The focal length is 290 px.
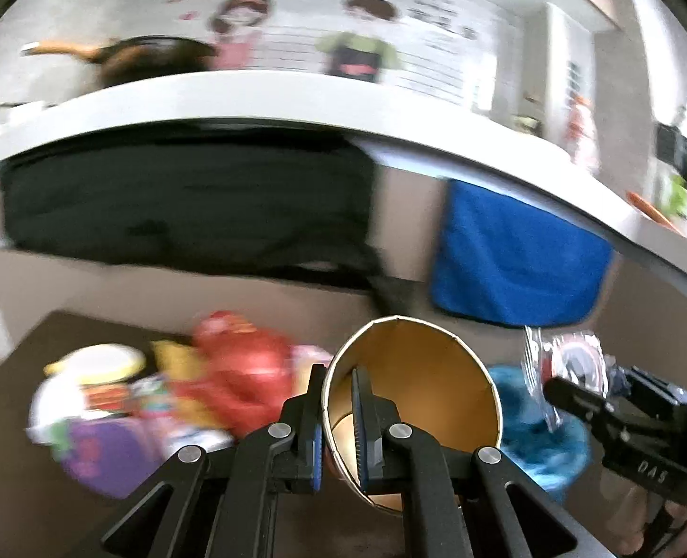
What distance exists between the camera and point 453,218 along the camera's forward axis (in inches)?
12.09

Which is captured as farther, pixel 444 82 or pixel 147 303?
pixel 444 82

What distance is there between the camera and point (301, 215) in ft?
0.987

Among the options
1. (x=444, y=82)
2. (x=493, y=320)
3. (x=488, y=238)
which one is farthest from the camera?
(x=444, y=82)

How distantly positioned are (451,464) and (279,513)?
0.193 metres

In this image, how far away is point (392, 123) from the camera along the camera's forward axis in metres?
0.255

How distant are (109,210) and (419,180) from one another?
36.8cm

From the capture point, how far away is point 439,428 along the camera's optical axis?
0.432 ft

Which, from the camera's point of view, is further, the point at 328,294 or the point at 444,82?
the point at 444,82

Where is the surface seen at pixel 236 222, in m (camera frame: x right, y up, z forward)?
(-0.115, 0.062, 0.297)

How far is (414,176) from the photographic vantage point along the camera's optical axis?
299 mm

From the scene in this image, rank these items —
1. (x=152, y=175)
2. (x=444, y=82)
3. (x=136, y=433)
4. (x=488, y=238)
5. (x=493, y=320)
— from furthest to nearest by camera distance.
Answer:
(x=444, y=82), (x=493, y=320), (x=488, y=238), (x=152, y=175), (x=136, y=433)

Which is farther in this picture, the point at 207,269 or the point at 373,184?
the point at 207,269

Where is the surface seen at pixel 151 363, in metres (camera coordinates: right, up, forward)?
(-0.238, -0.101, 0.293)

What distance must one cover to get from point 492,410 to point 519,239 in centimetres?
28.3

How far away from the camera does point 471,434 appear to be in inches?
4.48

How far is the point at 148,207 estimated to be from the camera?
0.887 ft

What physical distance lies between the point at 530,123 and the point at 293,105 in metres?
0.680

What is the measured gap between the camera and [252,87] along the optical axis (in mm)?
230

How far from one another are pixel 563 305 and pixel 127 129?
659 millimetres

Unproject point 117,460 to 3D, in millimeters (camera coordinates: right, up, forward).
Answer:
(-172, -134, 139)

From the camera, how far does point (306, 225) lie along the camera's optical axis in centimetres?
30.5

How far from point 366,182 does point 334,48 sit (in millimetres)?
692
